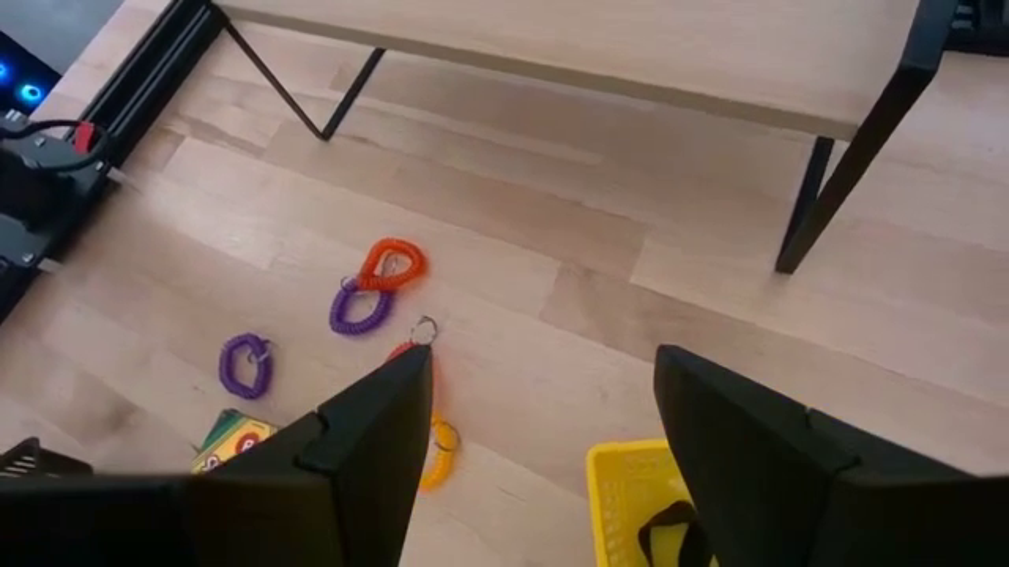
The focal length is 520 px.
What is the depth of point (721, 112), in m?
0.232
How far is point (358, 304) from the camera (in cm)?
40.2
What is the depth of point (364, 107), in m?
0.483
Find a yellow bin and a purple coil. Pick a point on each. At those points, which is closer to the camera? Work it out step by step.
Yellow bin: pixel (636, 479), depth ≈ 28.9 cm
Purple coil: pixel (246, 340), depth ≈ 40.8 cm
Comparison: 28.9 < 40.8
Answer: yellow bin
